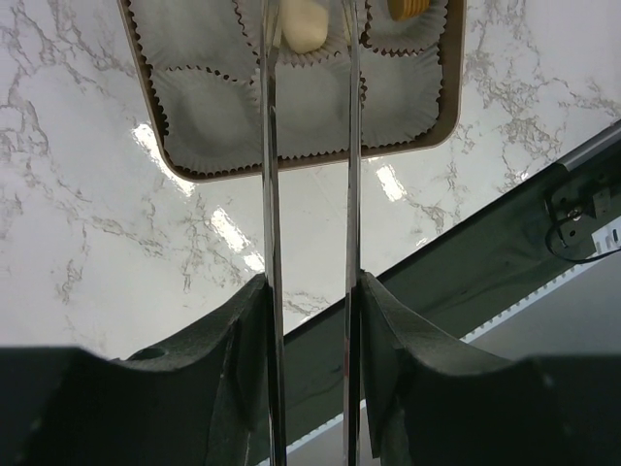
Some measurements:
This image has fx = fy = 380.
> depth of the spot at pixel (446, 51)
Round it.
Approximately 24 centimetres
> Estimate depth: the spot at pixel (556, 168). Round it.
Approximately 34 centimetres
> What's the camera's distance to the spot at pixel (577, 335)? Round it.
Approximately 43 centimetres
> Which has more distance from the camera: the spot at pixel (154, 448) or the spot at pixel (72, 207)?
The spot at pixel (72, 207)
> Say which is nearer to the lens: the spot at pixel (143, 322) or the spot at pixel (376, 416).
The spot at pixel (376, 416)
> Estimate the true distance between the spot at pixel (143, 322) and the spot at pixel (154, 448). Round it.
Approximately 30 centimetres
